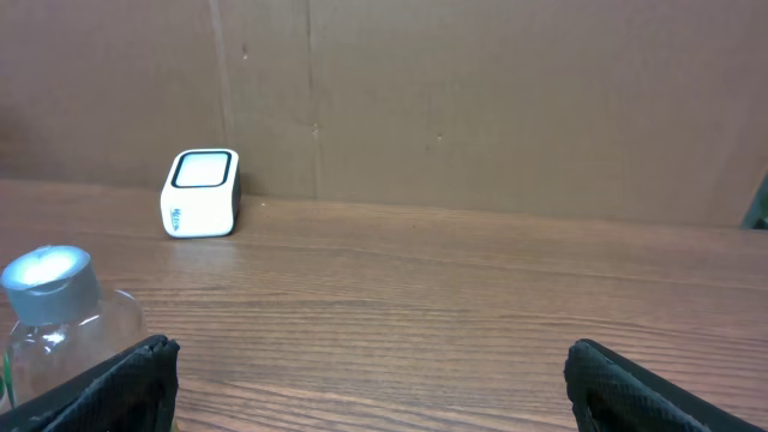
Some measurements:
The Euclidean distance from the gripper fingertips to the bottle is 162 millimeters.
